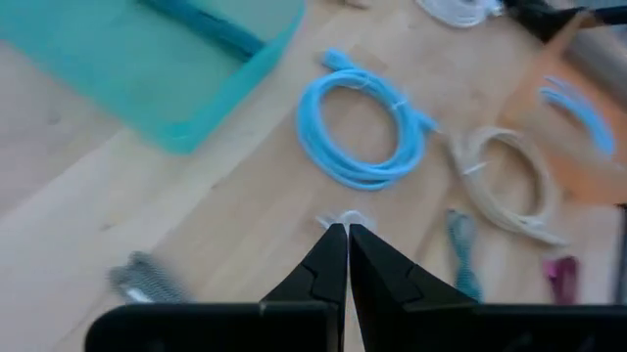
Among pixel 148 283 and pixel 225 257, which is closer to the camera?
pixel 148 283

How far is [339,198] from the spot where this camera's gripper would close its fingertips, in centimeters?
20.1

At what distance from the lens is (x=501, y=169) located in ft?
1.286

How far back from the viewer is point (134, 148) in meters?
0.269

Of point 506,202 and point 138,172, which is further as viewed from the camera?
point 506,202

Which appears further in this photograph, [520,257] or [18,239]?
[520,257]

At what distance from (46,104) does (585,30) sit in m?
0.710

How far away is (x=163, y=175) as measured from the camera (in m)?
0.268

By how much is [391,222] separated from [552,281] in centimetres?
20.5

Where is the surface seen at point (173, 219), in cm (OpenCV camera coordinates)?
(-11.6, 3.3, 25.8)

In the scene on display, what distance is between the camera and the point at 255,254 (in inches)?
10.51

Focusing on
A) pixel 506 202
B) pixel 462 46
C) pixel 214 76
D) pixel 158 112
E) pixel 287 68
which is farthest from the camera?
pixel 462 46

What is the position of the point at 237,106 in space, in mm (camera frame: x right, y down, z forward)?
(-78, -72, 313)

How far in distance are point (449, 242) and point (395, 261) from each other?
0.284 metres

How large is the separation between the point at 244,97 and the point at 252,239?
143 millimetres

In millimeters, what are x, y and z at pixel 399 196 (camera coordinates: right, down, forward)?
(87, 18, 331)

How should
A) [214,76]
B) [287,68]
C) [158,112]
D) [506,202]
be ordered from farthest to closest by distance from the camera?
[506,202], [287,68], [214,76], [158,112]

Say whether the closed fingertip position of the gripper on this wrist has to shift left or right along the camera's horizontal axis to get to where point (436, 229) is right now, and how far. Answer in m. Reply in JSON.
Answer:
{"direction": "right", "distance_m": 0.115}

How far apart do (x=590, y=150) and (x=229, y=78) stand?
16.33 inches

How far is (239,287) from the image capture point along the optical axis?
254mm

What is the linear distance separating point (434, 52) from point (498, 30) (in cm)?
15.9

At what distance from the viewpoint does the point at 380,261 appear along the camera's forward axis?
0.076m

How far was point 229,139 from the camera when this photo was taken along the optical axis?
0.977 feet

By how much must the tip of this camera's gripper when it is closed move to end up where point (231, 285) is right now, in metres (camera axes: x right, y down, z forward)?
(-0.078, 0.066, 0.143)

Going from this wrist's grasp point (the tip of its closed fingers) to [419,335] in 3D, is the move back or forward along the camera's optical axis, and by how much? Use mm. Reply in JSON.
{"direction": "back", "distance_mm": 59}

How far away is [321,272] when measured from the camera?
0.230 ft

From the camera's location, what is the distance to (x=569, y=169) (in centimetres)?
39.7
